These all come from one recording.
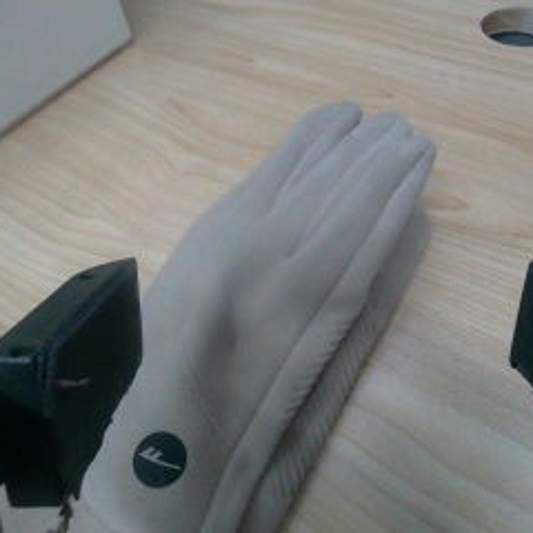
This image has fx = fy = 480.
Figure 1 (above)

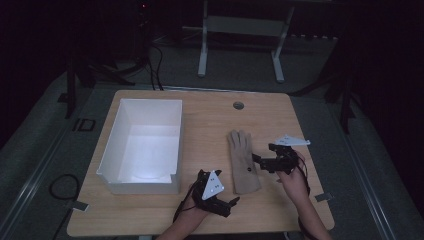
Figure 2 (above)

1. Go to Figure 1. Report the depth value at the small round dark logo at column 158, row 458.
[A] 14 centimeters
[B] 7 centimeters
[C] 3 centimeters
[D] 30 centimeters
A
